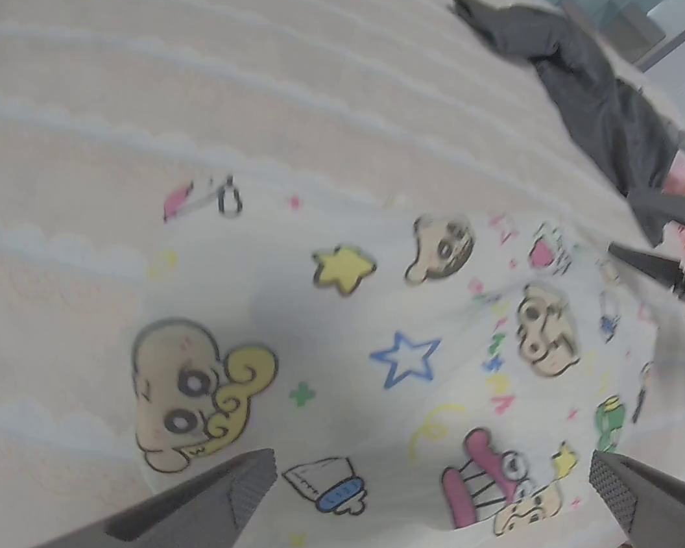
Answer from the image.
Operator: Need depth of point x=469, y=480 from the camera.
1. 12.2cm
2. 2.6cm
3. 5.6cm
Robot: 1. 12.2cm
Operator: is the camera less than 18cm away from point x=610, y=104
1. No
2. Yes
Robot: 1. No
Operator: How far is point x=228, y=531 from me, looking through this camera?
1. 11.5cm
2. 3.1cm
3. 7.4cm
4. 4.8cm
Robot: 3. 7.4cm
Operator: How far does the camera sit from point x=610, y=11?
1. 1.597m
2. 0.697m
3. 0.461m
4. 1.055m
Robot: 4. 1.055m
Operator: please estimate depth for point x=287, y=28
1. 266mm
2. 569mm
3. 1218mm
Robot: 1. 266mm
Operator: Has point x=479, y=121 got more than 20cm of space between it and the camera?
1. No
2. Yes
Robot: 2. Yes
